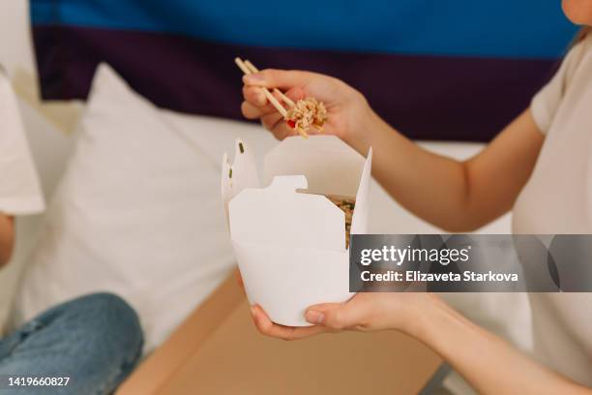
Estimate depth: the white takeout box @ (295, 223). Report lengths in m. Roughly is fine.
0.83 m
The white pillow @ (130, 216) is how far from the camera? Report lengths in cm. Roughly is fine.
134 cm
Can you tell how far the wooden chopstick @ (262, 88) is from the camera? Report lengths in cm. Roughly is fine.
88 cm
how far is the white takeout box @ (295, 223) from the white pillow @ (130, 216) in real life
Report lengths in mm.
559 mm
